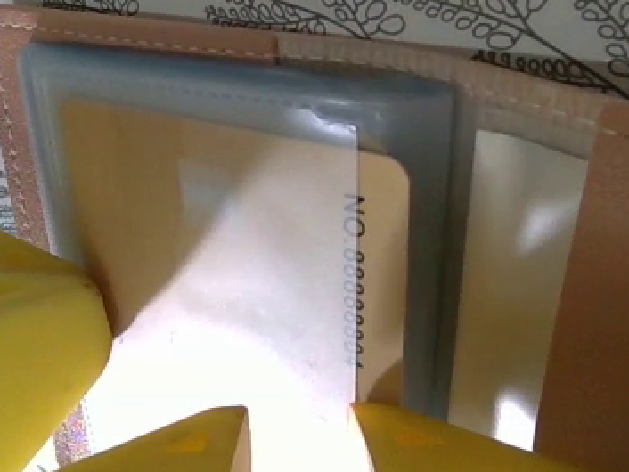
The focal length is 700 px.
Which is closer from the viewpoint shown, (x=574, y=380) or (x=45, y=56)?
(x=574, y=380)

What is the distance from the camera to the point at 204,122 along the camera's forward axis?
8.7cm

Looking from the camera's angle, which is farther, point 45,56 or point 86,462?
point 45,56

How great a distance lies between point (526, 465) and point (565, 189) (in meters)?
0.029

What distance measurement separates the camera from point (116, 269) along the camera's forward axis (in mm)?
110

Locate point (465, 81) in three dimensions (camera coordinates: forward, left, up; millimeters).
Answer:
(78, -17, 18)

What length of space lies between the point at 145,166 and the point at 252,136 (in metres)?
0.020

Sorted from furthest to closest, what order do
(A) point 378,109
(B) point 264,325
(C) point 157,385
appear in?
1. (C) point 157,385
2. (B) point 264,325
3. (A) point 378,109

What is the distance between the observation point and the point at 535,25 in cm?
7.5

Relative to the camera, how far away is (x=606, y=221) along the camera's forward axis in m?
0.068

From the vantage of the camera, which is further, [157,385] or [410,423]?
[157,385]

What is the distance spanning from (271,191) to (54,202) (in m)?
0.045

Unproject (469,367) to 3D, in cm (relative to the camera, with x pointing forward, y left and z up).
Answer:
(8.9, -1.9, -1.6)

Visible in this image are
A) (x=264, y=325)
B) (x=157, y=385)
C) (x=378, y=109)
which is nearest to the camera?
(x=378, y=109)

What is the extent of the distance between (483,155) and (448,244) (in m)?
0.012

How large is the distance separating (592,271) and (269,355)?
46 millimetres

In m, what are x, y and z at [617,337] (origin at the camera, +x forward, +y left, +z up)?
(0.072, -0.031, -0.010)

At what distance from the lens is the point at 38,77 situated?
0.102 meters

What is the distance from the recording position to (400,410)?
89 mm

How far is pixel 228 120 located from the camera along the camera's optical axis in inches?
3.35

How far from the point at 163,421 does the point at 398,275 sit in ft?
0.198

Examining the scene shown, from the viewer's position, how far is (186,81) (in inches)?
3.43

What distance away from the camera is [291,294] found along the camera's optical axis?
0.301 ft
